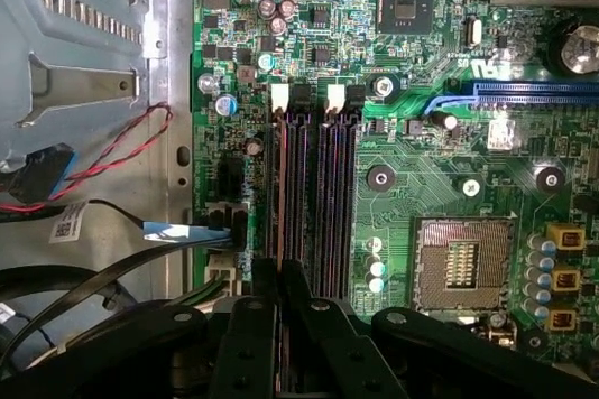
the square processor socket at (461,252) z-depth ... 193 mm
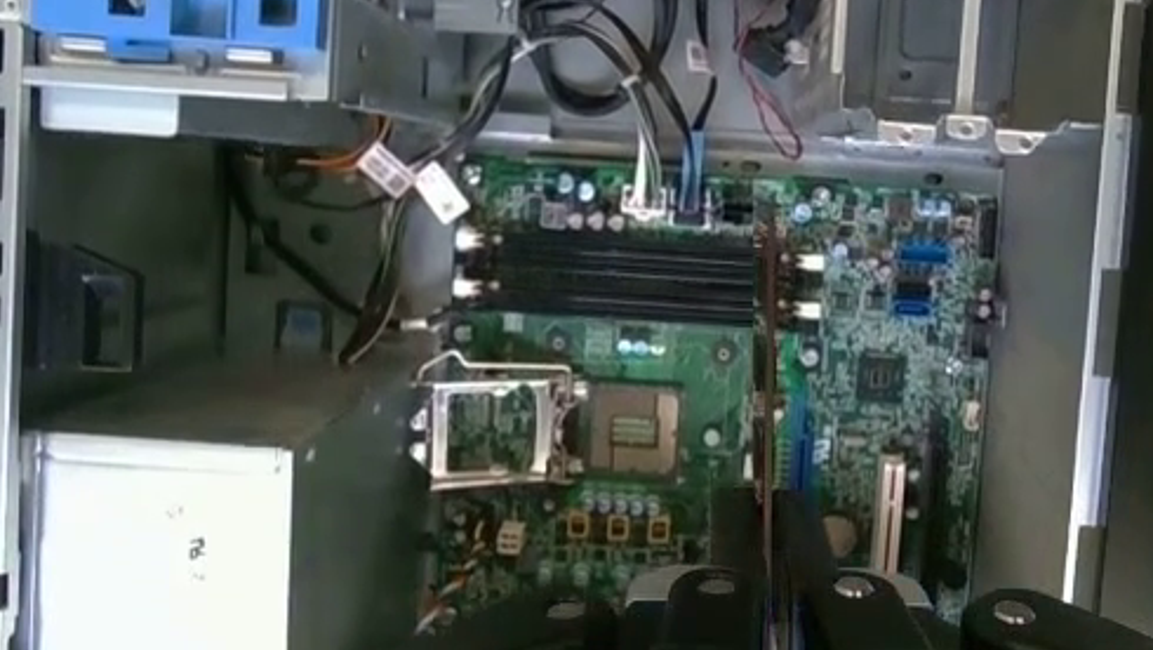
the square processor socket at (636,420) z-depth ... 422 mm
